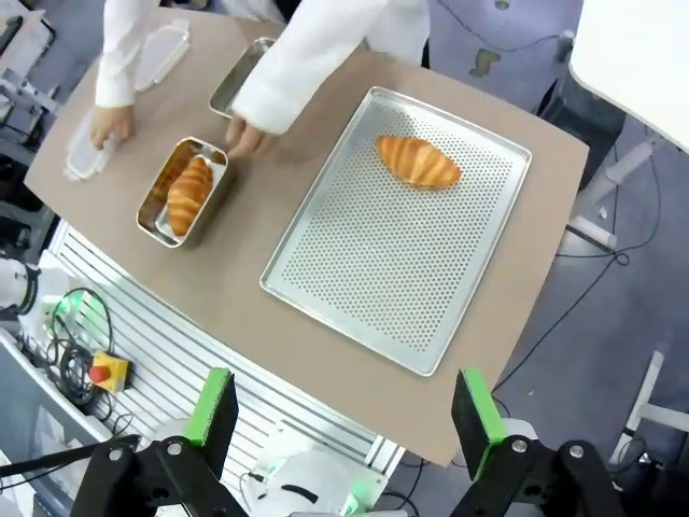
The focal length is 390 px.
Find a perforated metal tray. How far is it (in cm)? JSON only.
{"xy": [381, 257], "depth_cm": 60.6}
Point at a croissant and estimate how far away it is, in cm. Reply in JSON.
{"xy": [420, 164], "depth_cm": 58.0}
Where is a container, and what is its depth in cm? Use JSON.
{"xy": [152, 215], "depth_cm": 65.6}
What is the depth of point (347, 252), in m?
0.616
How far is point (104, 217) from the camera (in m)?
0.705
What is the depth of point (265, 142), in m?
0.575
